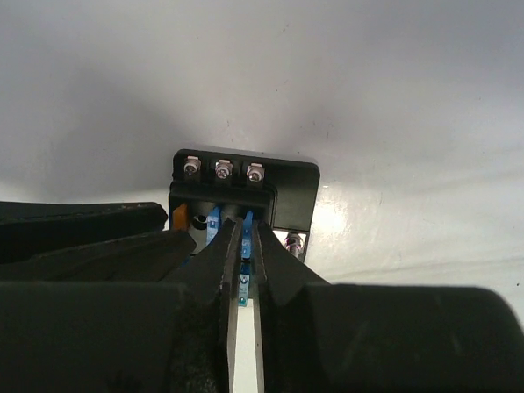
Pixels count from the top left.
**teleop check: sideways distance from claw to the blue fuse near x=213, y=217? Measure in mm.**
12 mm to the left to line up with the blue fuse near x=213, y=217.

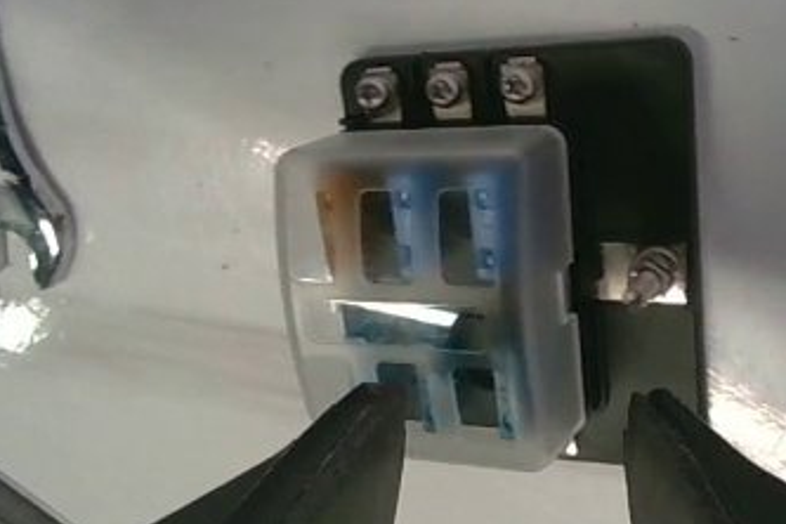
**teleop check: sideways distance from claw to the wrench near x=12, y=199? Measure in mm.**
124 mm to the left to line up with the wrench near x=12, y=199.

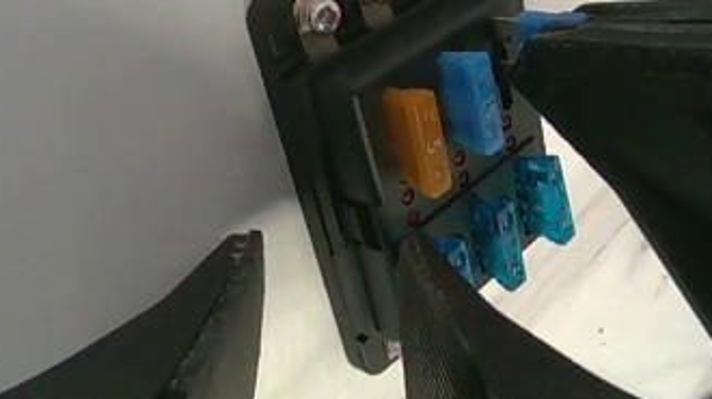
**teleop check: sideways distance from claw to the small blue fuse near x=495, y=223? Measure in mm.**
38 mm to the right to line up with the small blue fuse near x=495, y=223.

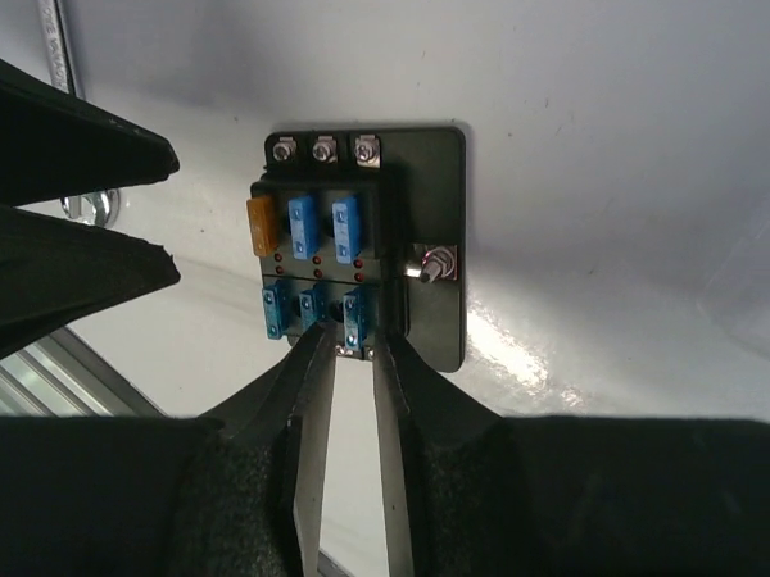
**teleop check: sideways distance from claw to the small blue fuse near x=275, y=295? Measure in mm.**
24 mm to the left to line up with the small blue fuse near x=275, y=295.

